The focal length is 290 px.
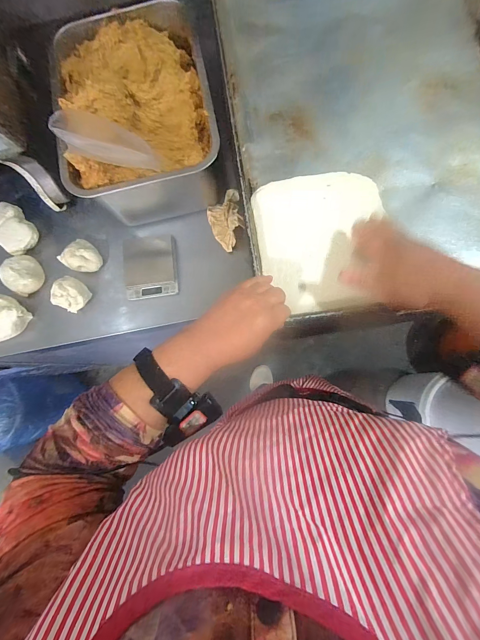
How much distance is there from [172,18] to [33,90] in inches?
11.66

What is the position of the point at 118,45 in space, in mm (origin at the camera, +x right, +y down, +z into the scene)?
(-213, -483, 521)

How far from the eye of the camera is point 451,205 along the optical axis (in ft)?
1.33

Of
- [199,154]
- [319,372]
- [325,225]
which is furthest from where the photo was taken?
[319,372]

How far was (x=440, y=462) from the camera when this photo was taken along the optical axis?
19.2cm

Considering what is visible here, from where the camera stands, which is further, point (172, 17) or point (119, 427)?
point (172, 17)

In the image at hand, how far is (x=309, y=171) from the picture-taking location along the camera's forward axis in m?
0.43

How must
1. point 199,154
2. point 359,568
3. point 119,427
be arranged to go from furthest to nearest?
1. point 199,154
2. point 119,427
3. point 359,568

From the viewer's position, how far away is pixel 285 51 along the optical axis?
46.8 centimetres

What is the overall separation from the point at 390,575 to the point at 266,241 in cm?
36.6

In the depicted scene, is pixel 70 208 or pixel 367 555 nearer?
pixel 367 555

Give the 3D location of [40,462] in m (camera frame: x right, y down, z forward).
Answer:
(-0.186, 0.133, 0.269)

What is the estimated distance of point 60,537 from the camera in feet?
0.71

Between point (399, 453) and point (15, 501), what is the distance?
31.4 centimetres

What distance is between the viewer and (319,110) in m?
0.45

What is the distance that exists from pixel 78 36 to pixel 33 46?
0.357 feet

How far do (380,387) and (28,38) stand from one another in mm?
1460

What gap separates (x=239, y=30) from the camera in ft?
1.58

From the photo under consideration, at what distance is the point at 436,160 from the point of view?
1.357ft

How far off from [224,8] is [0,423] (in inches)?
52.00

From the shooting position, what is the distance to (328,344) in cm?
129.6

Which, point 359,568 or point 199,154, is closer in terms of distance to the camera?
point 359,568

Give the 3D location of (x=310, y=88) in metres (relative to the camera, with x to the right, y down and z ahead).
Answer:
(0.111, -0.359, 0.453)
